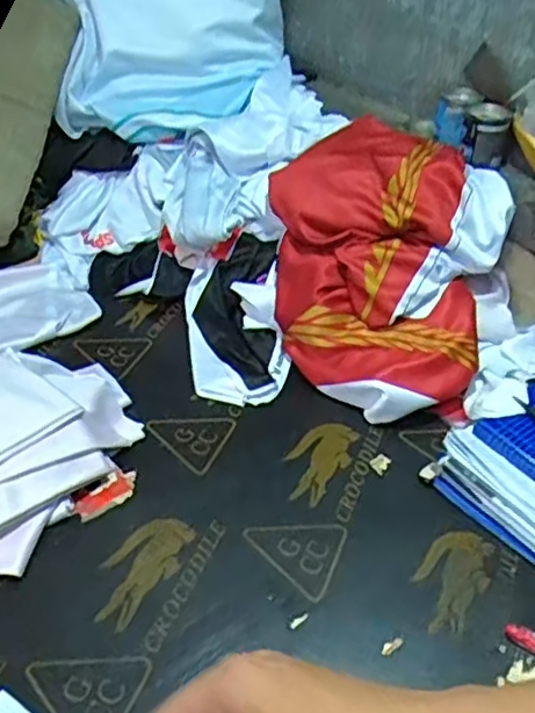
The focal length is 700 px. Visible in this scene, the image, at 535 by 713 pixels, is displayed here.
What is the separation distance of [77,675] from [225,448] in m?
0.245

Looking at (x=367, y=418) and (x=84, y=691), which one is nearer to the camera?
(x=84, y=691)

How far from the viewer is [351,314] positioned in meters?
0.767

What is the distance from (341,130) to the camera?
874mm

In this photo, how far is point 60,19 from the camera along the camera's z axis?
2.948 feet

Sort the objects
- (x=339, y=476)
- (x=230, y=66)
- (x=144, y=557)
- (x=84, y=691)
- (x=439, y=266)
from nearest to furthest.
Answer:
(x=84, y=691), (x=144, y=557), (x=339, y=476), (x=439, y=266), (x=230, y=66)

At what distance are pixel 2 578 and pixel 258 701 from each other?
345 mm

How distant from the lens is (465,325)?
73.8cm

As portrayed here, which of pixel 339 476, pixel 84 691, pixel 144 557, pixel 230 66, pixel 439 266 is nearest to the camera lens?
pixel 84 691

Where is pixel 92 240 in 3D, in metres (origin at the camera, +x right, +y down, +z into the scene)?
(-0.230, -0.152, 0.918)

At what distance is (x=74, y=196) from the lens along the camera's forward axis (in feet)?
3.041

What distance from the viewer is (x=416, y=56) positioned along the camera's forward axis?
823mm

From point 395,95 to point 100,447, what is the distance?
56.8 centimetres

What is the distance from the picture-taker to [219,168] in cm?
86.1

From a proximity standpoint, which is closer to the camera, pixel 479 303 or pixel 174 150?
pixel 479 303

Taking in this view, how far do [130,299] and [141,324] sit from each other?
0.041 meters

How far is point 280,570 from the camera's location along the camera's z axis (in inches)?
23.22

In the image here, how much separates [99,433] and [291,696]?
412 millimetres

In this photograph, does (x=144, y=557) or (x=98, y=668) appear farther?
(x=144, y=557)

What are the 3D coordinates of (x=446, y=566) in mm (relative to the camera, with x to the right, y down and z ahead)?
(151, 177, 593)

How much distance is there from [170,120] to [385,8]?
0.303 metres

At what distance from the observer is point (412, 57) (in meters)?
0.830

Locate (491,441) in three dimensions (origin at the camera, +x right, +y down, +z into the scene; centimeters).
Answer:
(21.6, 8.2, 67.4)
